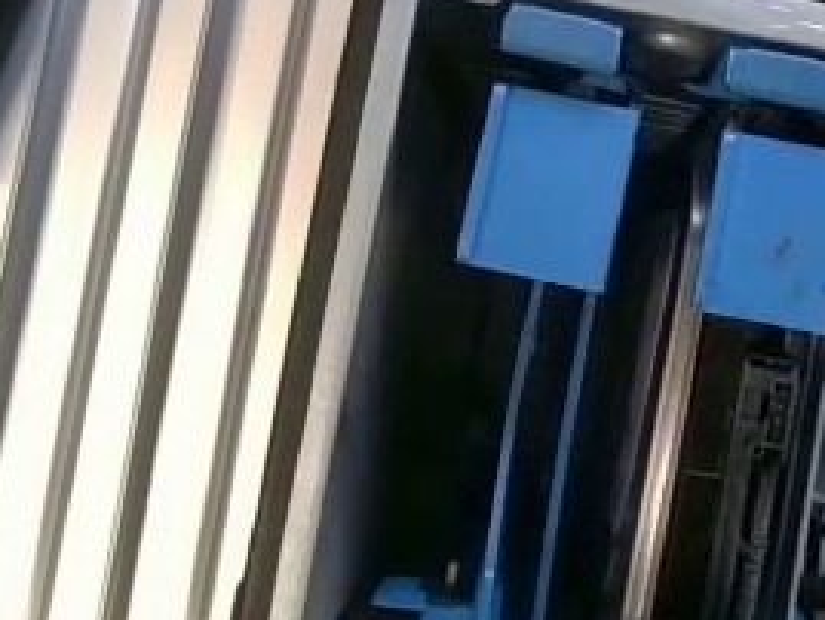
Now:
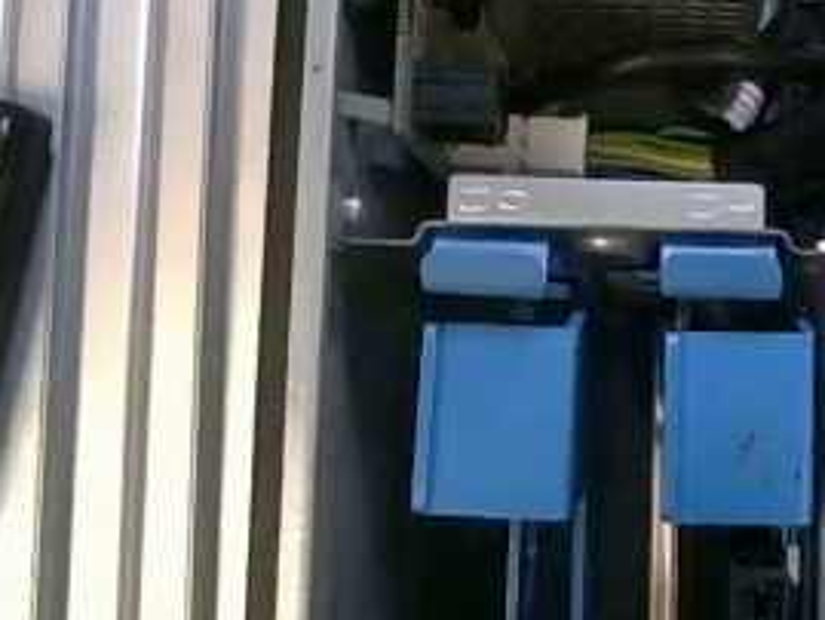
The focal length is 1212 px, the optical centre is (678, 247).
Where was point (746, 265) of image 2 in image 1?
[812, 76]
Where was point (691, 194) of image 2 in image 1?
[767, 4]
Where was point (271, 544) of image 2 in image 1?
[326, 258]
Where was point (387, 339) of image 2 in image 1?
[446, 98]
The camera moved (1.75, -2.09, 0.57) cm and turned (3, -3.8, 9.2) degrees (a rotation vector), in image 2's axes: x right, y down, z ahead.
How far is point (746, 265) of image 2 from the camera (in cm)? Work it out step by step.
Match in image 1: (812, 76)
Lens distortion: small
Without the rotation = (812, 76) rotated by (-3, 3.8, -9.2) degrees = (868, 113)
Disparity in y = 113 - 265 = -152 px
Pixels from centre = 113 - 247 = -134 px
Depth = (focal length * move down - pixels from centre * move ahead) / disparity = (1212 * (-2.09) - (-134) * 0.57) / (-152) = (-2533.08 - (-76.38)) / (-152) = -2456.7 / (-152) = 16.2 cm
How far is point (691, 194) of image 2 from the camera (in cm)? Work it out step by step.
Match in image 1: (767, 4)
Lens distortion: small
Without the rotation = (767, 4) rotated by (-3, 3.8, -9.2) degrees = (812, 50)
Disparity in y = 50 - 194 = -144 px
Pixels from centre = 50 - 247 = -197 px
Depth = (focal length * move down - pixels from centre * move ahead) / disparity = (1212 * (-2.09) - (-197) * 0.57) / (-144) = (-2533.08 - (-112.29)) / (-144) = -2420.79 / (-144) = 16.8 cm
